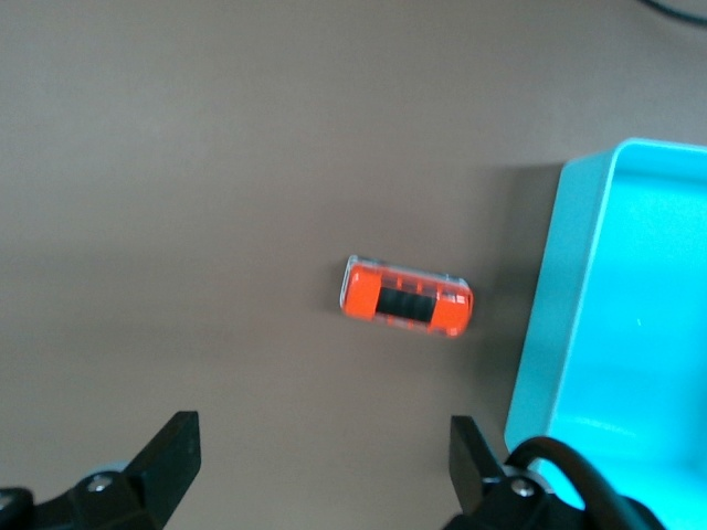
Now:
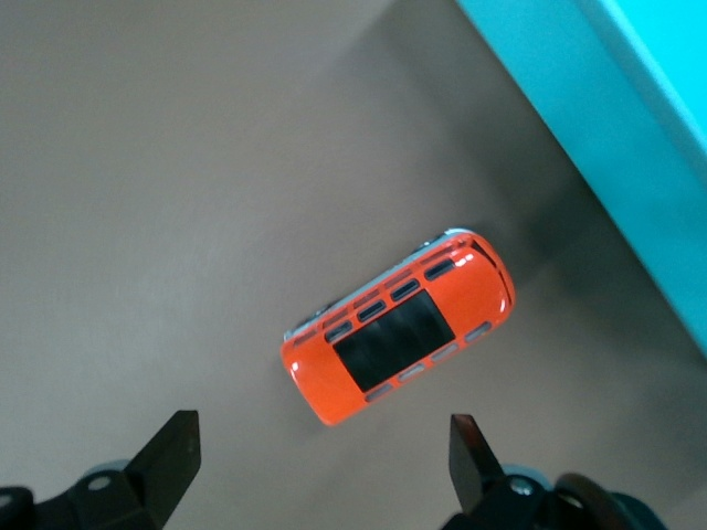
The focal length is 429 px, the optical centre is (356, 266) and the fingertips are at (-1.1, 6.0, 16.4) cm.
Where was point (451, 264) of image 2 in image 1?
[453, 297]
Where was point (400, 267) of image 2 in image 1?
[433, 278]
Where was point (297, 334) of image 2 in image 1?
[366, 264]
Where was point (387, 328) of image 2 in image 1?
[409, 299]
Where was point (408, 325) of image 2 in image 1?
[417, 305]
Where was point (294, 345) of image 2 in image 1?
[362, 268]
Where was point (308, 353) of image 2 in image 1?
[366, 278]
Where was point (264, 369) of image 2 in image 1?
[323, 264]
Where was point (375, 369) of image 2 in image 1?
[389, 309]
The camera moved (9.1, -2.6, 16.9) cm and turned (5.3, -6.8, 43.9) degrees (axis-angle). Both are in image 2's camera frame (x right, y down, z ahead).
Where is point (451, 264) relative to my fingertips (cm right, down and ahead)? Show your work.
Match in image 1: (453, 297)
Lens distortion: small
Corrected for the turn = (453, 297) rotated by (-5.3, 6.8, -43.9) degrees = (513, 237)
Shift in x = 513 - 451 = 62 px
Pixels from centre = 513 - 356 = 157 px
Depth = (focal length * move right - pixels from centre * move ahead) / shift = (429 * 9.1 - 157 * 16.9) / 62 = (3903.9 - 2653.3) / 62 = 1250.6 / 62 = 20.2 cm
Right of the camera = (x - centre x) * depth / focal length = (451 - 356) * 20.2 / 429 = 4.5 cm
Down from the camera = (y - centre y) * depth / focal length = (264 - 266) * 20.2 / 429 = -0.1 cm
From the fingertips = (right, down, depth) - fingertips = (4.5, -0.1, 20.2) - (-1.1, 6.0, 16.4) = (5.6, -6.1, 3.8) cm
Between the fingers? no
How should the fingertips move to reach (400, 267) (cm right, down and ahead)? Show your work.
Match in image 1: (433, 278)
Lens distortion: small
Corrected for the turn = (433, 278) rotated by (-5.3, 6.8, -43.9) degrees = (483, 237)
Shift in x = 483 - 400 = 83 px
Pixels from centre = 483 - 356 = 127 px
Depth = (focal length * move right - pixels from centre * move ahead) / shift = (429 * 9.1 - 127 * 16.9) / 83 = (3903.9 - 2146.3) / 83 = 1757.6 / 83 = 21.2 cm
Right of the camera = (x - centre x) * depth / focal length = (400 - 356) * 21.2 / 429 = 2.2 cm
Down from the camera = (y - centre y) * depth / focal length = (267 - 266) * 21.2 / 429 = 0.0 cm
From the fingertips = (right, down, depth) - fingertips = (2.2, 0.0, 21.2) - (-1.1, 6.0, 16.4) = (3.3, -6.0, 4.8) cm
Between the fingers? no
